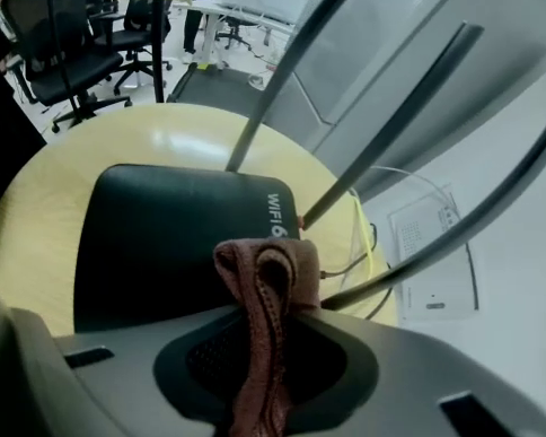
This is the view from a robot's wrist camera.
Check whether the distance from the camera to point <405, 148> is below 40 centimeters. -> no
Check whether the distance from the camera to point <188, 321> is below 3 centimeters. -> no
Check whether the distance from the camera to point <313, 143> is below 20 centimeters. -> no
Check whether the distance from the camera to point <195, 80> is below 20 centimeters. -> no
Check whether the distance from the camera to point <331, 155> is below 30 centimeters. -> no
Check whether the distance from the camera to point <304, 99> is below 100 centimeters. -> yes
